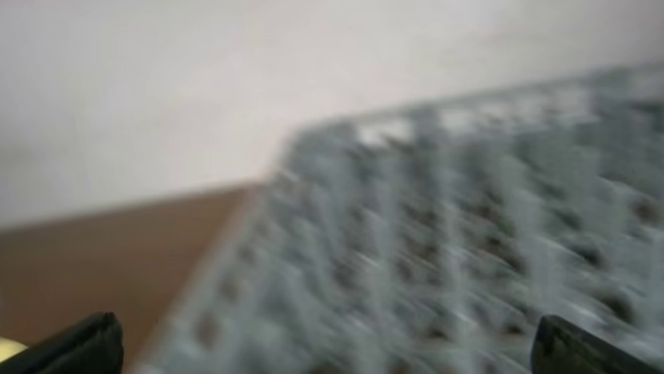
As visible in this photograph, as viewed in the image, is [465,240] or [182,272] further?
[182,272]

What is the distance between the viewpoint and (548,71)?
55.9 centimetres

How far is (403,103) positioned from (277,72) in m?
0.182

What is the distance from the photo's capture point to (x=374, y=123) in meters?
0.517

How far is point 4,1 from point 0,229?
429 mm

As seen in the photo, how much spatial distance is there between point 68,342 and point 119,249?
0.579 m

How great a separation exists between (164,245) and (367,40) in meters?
0.384

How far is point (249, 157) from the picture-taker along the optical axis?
26.31 inches

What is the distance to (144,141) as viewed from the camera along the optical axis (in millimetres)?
678

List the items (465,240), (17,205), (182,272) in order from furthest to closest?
1. (17,205)
2. (182,272)
3. (465,240)

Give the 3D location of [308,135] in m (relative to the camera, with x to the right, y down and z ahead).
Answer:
(-0.029, -0.063, 0.523)

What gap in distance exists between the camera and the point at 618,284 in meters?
0.303

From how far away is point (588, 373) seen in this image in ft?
0.251

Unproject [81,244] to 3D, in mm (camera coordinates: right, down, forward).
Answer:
(-380, 87, 648)

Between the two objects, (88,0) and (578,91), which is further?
(88,0)

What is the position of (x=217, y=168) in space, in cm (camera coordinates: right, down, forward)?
(-18.2, -3.0, 68.4)

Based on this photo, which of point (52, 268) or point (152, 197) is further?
point (152, 197)

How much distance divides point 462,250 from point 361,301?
0.326 feet

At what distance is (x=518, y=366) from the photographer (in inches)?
10.46

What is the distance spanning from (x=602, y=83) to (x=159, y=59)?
561mm

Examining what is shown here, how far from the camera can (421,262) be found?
1.240 feet

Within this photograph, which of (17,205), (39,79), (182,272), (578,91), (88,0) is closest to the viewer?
(578,91)

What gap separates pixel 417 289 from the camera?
0.357 m
